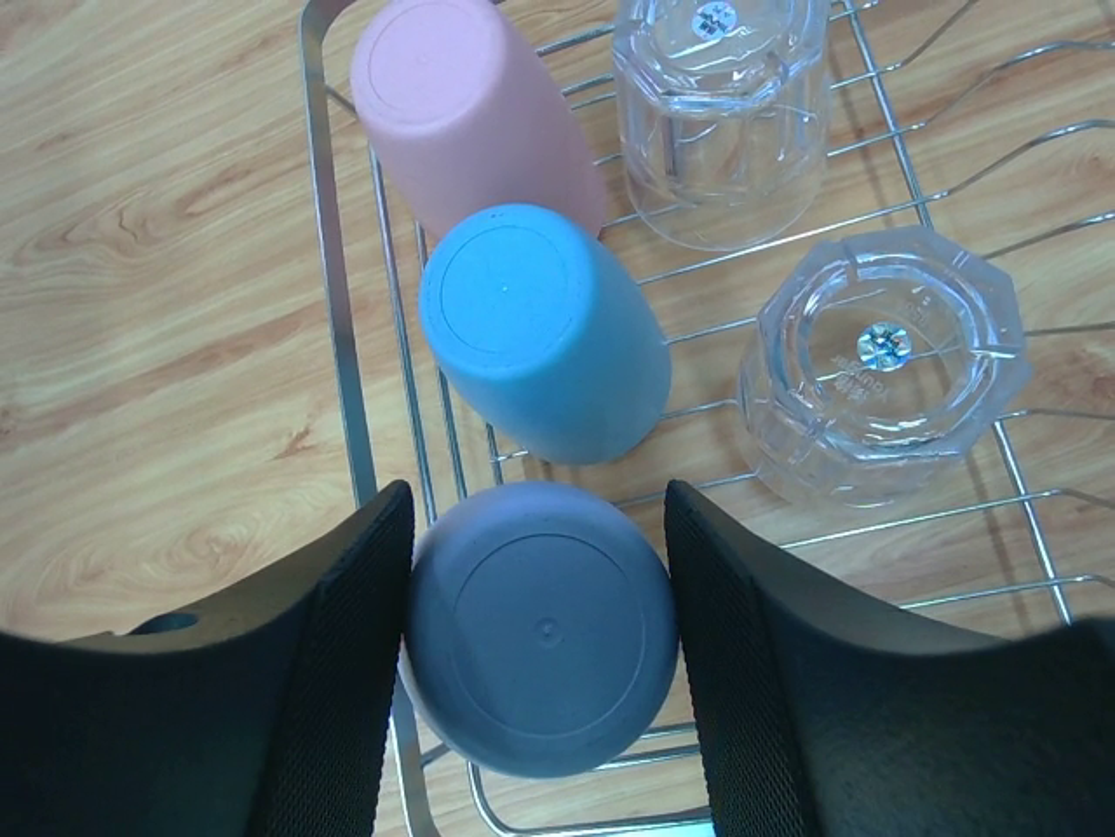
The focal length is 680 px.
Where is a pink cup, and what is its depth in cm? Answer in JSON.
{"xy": [466, 117], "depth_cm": 19.7}
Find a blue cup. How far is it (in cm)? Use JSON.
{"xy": [540, 326], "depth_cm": 17.9}
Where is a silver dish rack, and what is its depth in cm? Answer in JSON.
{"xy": [589, 95], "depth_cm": 33.6}
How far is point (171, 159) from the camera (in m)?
0.39
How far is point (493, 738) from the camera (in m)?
0.12
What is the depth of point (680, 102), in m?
0.20
